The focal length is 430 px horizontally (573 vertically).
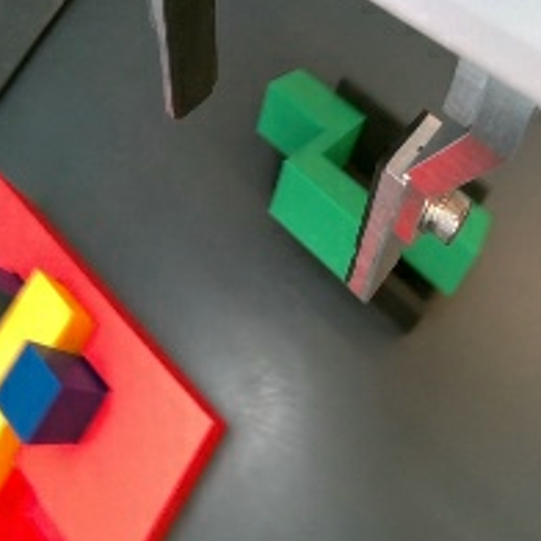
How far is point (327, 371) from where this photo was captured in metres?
0.318

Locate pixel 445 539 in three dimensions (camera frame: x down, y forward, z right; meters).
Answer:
(0.131, 0.289, 0.114)

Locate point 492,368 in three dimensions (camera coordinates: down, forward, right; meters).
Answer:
(0.051, 0.308, 0.153)

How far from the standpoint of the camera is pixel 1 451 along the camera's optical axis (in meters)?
0.259

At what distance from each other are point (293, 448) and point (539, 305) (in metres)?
0.189

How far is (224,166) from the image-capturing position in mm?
359

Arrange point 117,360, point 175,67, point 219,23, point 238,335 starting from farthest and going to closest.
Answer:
point 219,23, point 238,335, point 117,360, point 175,67

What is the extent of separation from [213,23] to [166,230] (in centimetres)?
20.7

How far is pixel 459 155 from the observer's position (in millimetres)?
101

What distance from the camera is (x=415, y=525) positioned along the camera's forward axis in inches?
11.51

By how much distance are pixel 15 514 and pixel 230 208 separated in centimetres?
23.1

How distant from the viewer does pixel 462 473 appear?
0.296 m

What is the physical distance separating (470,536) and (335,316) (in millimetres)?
137

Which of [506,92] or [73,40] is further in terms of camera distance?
[73,40]

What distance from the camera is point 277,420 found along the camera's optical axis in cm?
31.4

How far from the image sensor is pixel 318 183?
249mm

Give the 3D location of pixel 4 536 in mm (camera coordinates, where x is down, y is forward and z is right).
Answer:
(131, 273, -175)

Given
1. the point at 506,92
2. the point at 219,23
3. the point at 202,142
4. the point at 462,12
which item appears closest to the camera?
the point at 462,12

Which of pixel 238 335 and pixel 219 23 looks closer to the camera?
pixel 238 335

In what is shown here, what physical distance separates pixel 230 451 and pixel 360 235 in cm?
21.6

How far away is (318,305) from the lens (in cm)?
32.8

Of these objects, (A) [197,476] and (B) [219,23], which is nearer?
(A) [197,476]

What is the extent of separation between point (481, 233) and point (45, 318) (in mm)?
277
